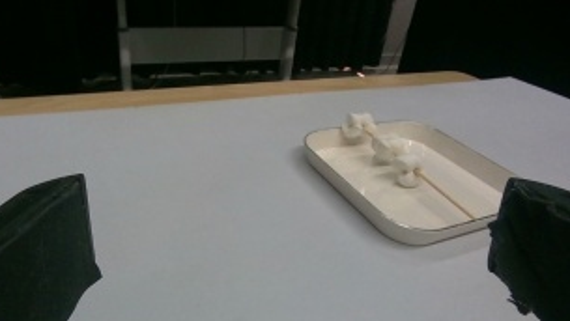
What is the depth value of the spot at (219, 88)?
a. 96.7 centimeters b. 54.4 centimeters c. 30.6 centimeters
b
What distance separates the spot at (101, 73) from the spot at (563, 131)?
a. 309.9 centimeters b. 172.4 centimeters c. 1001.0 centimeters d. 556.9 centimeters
b
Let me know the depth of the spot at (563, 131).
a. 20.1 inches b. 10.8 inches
a
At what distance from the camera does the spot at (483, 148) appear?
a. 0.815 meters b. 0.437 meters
b
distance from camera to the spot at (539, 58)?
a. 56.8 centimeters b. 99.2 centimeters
b
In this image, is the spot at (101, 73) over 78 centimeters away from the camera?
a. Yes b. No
a
